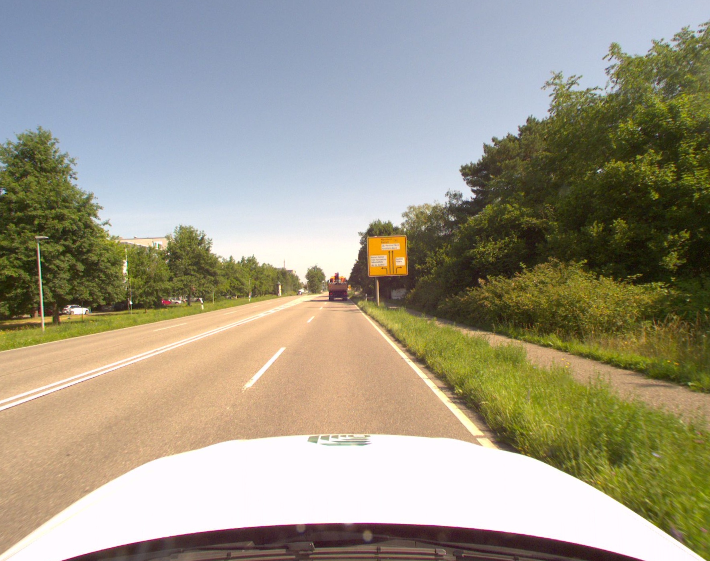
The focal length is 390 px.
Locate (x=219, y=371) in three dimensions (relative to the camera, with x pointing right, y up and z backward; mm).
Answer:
(-2572, -1703, -7112)

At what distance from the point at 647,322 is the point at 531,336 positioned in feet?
8.71

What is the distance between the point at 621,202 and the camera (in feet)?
53.3

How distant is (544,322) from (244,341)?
922 cm

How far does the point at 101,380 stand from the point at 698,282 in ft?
59.0

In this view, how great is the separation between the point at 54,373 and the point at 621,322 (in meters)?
13.1

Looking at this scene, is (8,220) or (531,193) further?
(8,220)

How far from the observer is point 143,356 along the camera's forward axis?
9.08m

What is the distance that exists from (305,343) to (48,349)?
8782 millimetres

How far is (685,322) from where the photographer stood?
34.1ft

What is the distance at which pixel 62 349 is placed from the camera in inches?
454

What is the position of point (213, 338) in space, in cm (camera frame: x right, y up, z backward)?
(-462, -186, -1228)

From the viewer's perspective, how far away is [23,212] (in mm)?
23975

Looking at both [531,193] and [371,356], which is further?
[531,193]

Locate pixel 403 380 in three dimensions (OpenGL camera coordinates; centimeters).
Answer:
(78, -163, -641)

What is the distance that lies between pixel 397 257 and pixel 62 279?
24390mm

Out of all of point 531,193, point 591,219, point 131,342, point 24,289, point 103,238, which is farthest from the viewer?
point 103,238

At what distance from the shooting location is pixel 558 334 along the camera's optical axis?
11.2 metres

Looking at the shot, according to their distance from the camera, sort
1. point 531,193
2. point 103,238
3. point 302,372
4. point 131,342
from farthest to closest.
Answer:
point 103,238
point 531,193
point 131,342
point 302,372

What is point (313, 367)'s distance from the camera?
745 centimetres

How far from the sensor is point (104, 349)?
35.4 feet

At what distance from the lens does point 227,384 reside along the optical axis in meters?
6.16
